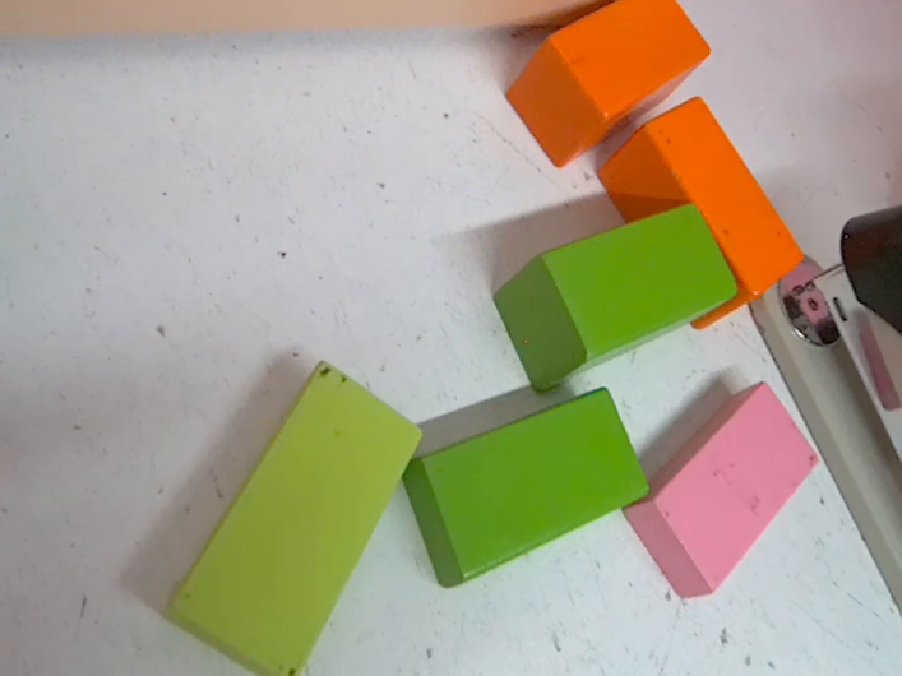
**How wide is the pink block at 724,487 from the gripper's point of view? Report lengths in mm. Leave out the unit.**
34

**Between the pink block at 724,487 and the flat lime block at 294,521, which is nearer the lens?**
flat lime block

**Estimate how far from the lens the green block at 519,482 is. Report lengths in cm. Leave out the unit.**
21.1

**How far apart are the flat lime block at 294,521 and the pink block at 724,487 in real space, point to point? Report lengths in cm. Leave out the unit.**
12.0

